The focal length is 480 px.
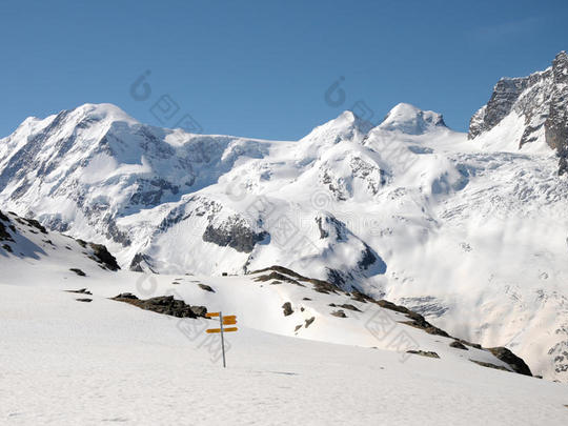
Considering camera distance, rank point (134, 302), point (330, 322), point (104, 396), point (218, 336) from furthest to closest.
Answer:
1. point (330, 322)
2. point (134, 302)
3. point (218, 336)
4. point (104, 396)

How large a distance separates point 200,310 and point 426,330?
1383 inches

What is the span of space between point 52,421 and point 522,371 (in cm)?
6993

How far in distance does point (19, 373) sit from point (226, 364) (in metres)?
10.7

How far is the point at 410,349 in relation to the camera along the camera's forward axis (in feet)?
184

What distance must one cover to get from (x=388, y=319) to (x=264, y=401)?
61730 mm

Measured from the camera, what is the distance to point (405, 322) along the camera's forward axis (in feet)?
253

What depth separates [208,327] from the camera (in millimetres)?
45488

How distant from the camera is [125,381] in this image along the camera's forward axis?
19393 mm

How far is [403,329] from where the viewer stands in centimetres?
6931

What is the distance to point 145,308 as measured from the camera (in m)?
51.9

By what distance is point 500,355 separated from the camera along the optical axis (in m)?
68.7

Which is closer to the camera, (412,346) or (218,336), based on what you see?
(218,336)

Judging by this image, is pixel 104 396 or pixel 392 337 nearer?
pixel 104 396

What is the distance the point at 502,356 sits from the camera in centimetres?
6869

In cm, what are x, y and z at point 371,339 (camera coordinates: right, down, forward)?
(1133, 1639, 6255)

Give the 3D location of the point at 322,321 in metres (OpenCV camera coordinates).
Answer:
(5.68, 16.18, 71.67)

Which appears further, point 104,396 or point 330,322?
point 330,322

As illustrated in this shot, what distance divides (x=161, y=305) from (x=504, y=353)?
4898 centimetres

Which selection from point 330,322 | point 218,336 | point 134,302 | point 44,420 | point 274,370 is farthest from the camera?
point 330,322

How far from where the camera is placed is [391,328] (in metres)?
69.2

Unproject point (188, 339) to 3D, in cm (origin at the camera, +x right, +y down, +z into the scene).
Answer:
(-750, 998, 3769)

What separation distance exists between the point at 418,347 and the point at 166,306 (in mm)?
30313
